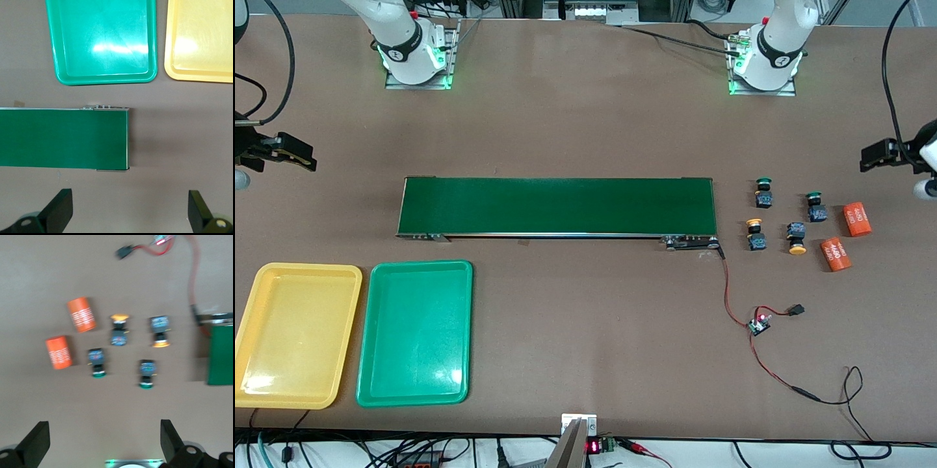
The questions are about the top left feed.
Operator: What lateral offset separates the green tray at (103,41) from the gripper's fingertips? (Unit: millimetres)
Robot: Probably 88 millimetres to the left.
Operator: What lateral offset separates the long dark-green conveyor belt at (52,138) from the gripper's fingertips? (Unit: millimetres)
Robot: Probably 211 millimetres to the left.
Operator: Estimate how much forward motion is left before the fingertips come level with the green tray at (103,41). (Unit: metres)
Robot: Estimated 0.352 metres.
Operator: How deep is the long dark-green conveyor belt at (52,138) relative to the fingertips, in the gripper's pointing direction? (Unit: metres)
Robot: 0.317 metres or so.
